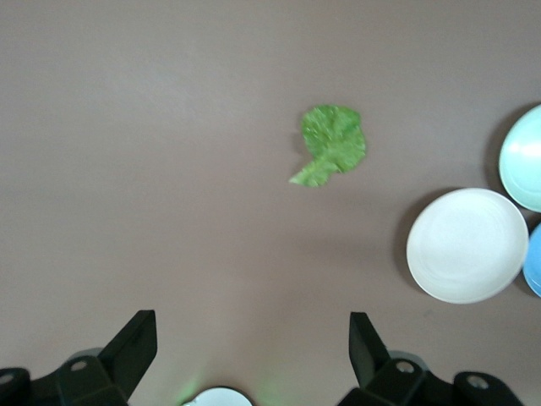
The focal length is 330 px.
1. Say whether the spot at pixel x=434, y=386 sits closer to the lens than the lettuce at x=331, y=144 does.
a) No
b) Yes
b)
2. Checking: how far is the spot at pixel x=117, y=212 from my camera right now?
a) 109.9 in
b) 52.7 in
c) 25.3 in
c)
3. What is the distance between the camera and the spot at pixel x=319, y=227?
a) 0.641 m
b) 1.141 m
a)
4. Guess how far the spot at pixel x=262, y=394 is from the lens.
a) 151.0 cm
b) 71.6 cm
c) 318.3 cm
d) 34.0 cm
b)
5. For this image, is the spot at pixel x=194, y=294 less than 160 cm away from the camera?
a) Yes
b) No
a)
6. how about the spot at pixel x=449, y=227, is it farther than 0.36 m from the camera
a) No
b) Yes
b)
